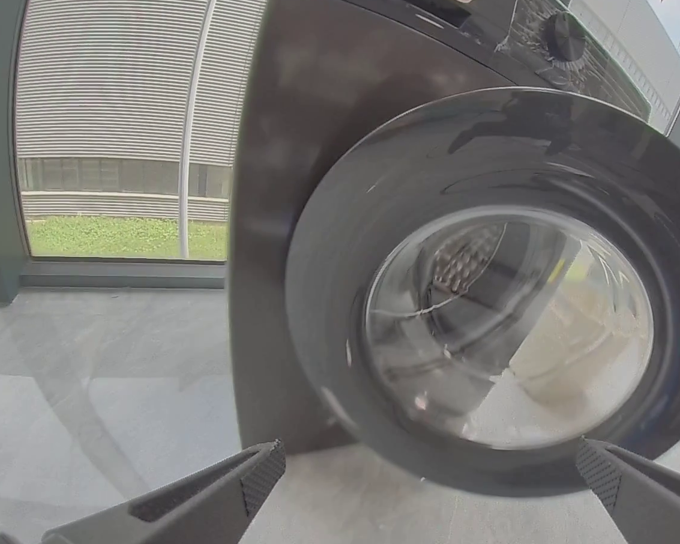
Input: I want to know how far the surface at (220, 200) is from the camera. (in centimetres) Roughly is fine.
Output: 95
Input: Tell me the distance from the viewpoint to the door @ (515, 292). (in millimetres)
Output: 491
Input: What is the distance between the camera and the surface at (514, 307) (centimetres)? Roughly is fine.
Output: 50
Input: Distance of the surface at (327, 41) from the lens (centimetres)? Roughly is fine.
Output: 23
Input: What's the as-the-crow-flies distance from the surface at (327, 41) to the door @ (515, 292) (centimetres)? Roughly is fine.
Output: 47
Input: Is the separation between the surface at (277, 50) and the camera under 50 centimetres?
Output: yes
